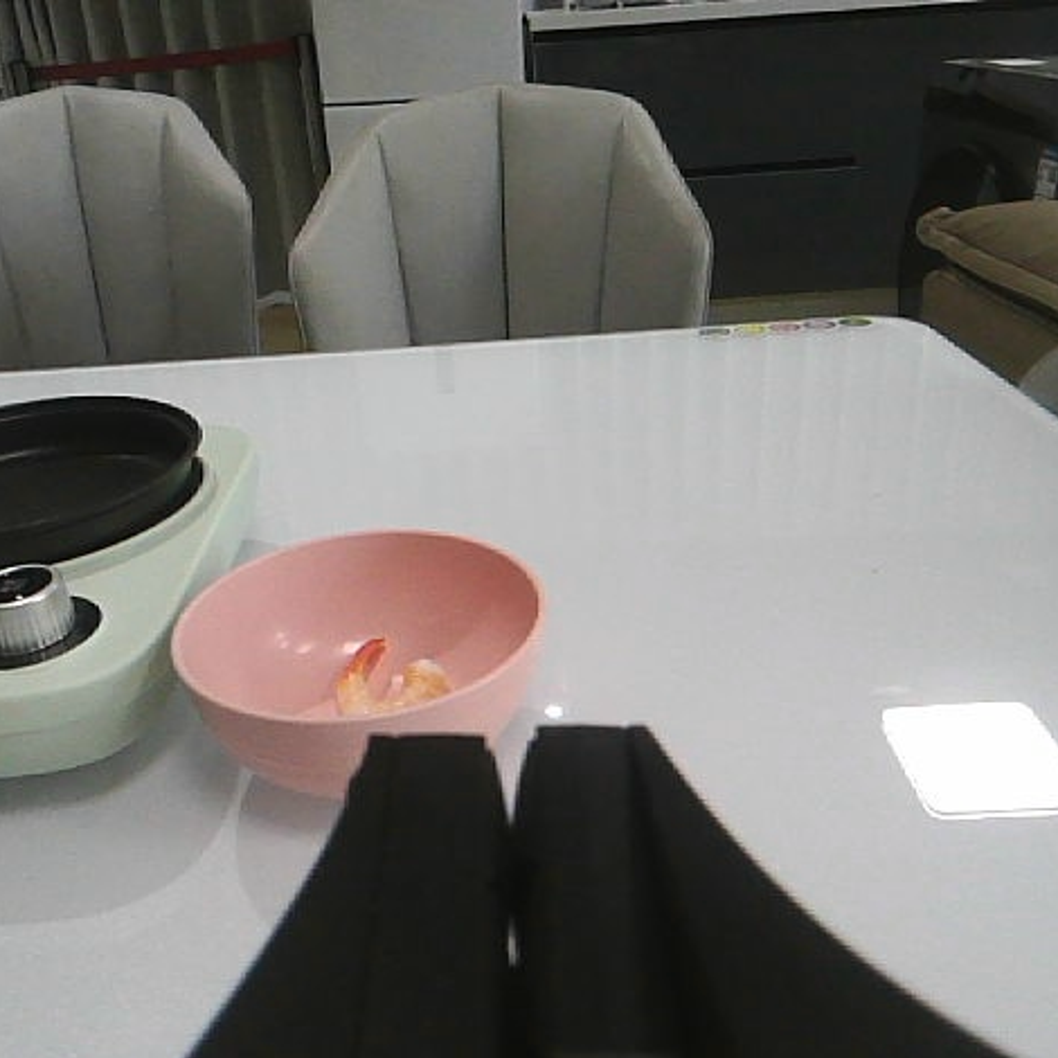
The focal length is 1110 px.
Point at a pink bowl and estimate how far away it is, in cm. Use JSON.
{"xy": [262, 642], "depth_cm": 43.2}
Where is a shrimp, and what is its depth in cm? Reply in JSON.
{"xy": [424, 680], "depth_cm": 42.9}
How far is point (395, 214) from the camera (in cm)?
130.4
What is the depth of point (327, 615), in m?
0.451
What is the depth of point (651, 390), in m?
0.770
